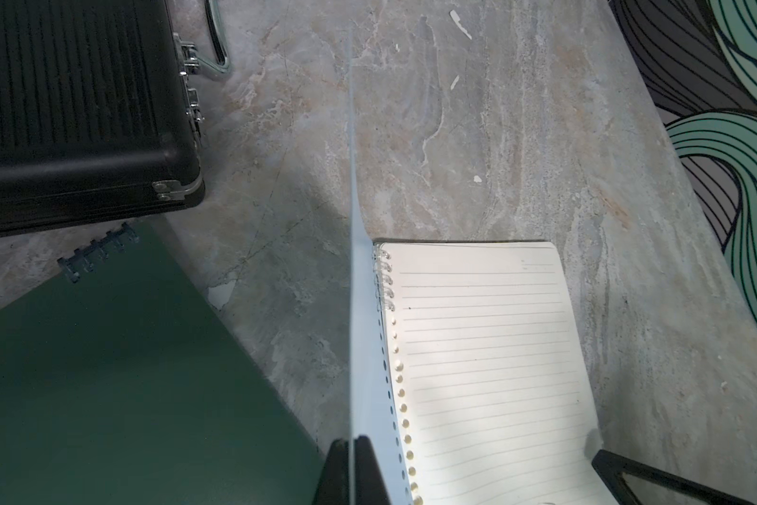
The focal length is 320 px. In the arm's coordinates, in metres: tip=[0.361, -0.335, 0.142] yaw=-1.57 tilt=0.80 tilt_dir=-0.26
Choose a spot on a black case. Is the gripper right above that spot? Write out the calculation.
Black case: pixel (47, 126)
Spot straight below the gripper: (301, 405)
Error right in the image ≈ -0.139 m
Error up in the image ≈ 0.130 m
Image right, in the arm's axes = (cos(yaw), sin(yaw)) = (cos(-1.57), sin(-1.57)) = (0.001, -1.000)
Image up, in the arm's axes = (-sin(yaw), cos(yaw)) = (1.000, 0.001)
Move = error right × image right + error up × image up = -0.139 × (0.001, -1.000) + 0.130 × (1.000, 0.001) = (0.130, 0.139) m
Target = tip + move = (0.361, -0.335) + (0.130, 0.139) = (0.491, -0.196) m
Length of the move = √(0.130² + 0.139²) = 0.190 m
Lined up (within 0.02 m)? 0.190 ≥ 0.02, so no
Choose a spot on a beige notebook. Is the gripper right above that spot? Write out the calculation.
Beige notebook: pixel (494, 405)
Spot straight below the gripper: (301, 405)
Error right in the image ≈ 0.149 m
Error up in the image ≈ -0.003 m
Image right, in the arm's axes = (cos(yaw), sin(yaw)) = (cos(-1.57), sin(-1.57)) = (0.001, -1.000)
Image up, in the arm's axes = (-sin(yaw), cos(yaw)) = (1.000, 0.001)
Move = error right × image right + error up × image up = 0.149 × (0.001, -1.000) + (-0.003) × (1.000, 0.001) = (-0.003, -0.149) m
Target = tip + move = (0.361, -0.335) + (-0.003, -0.149) = (0.358, -0.484) m
Length of the move = √((-0.003)² + (-0.149)²) = 0.149 m
Lined up (within 0.02 m)? 0.149 ≥ 0.02, so no
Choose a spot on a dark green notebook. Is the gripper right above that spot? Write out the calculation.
Dark green notebook: pixel (94, 422)
Spot straight below the gripper: (301, 405)
Error right in the image ≈ -0.116 m
Error up in the image ≈ -0.006 m
Image right, in the arm's axes = (cos(yaw), sin(yaw)) = (cos(-1.57), sin(-1.57)) = (0.001, -1.000)
Image up, in the arm's axes = (-sin(yaw), cos(yaw)) = (1.000, 0.001)
Move = error right × image right + error up × image up = -0.116 × (0.001, -1.000) + (-0.006) × (1.000, 0.001) = (-0.006, 0.116) m
Target = tip + move = (0.361, -0.335) + (-0.006, 0.116) = (0.355, -0.219) m
Length of the move = √((-0.006)² + 0.116²) = 0.116 m
Lined up (within 0.02 m)? 0.116 ≥ 0.02, so no
